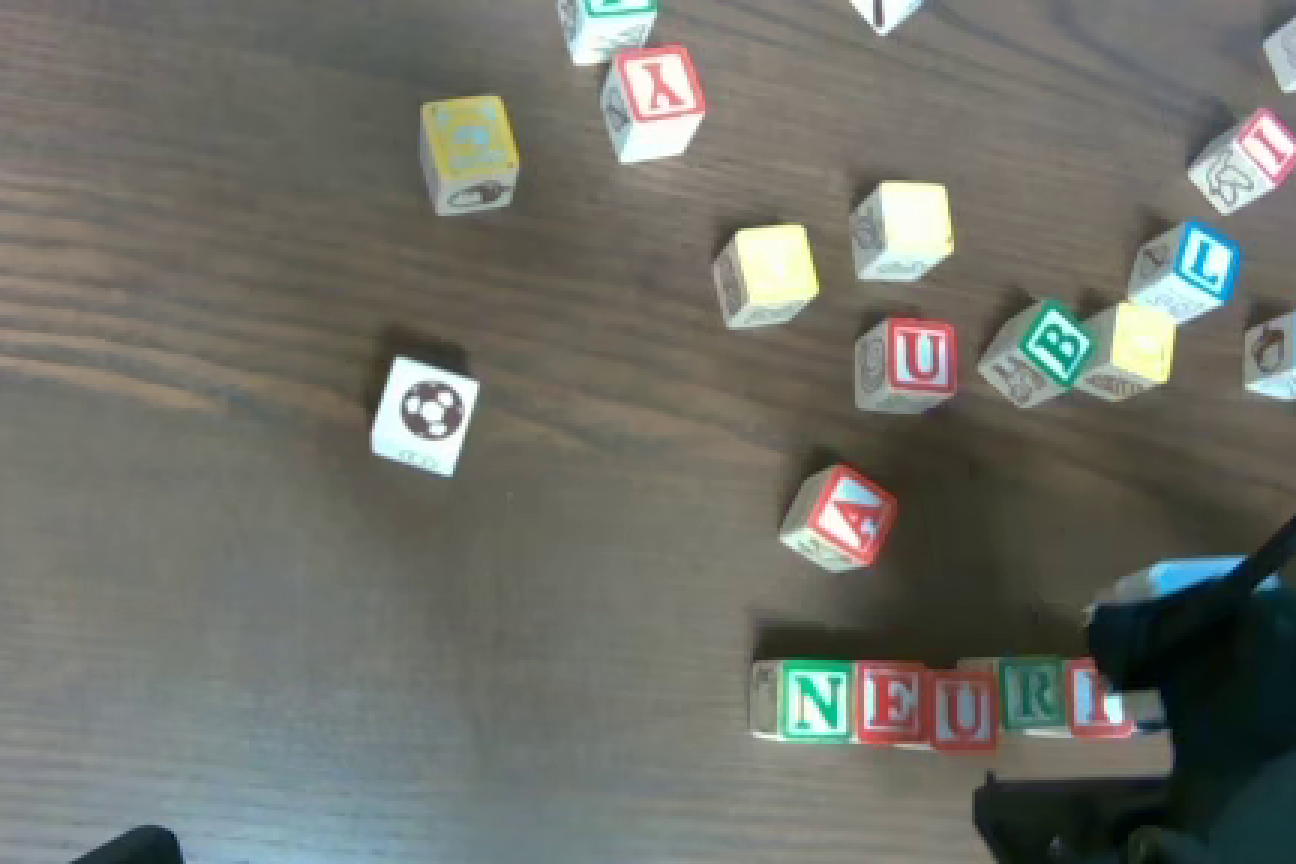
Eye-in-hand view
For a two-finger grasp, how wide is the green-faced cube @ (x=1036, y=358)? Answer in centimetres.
about 3.7 centimetres
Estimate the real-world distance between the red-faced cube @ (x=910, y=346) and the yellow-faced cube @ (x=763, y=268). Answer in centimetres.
about 6.7 centimetres
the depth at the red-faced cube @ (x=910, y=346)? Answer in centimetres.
about 38.9 centimetres
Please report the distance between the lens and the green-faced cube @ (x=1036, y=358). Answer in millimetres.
about 403 millimetres
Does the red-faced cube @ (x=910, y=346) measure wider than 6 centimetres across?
no
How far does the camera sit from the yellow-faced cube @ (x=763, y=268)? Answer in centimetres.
about 37.8 centimetres
